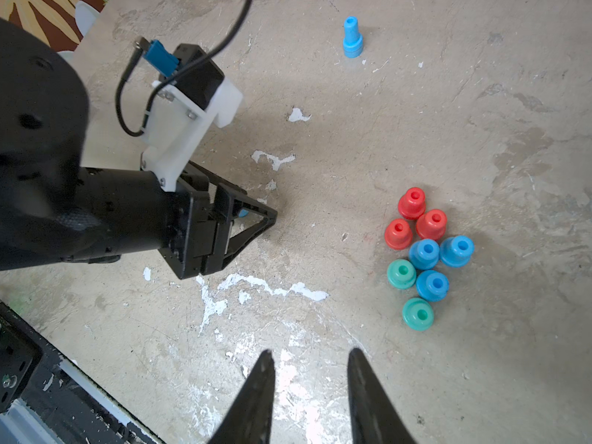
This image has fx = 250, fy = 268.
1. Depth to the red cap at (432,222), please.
8.6 inches
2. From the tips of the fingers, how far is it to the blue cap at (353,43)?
14.0 inches
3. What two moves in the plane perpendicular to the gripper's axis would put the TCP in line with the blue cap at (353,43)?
Right by 2.2 inches, then up by 5.3 inches
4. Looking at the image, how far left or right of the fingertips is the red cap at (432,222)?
Right by 4.2 inches
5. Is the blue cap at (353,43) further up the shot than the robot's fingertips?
Yes
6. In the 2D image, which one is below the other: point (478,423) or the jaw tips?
Point (478,423)
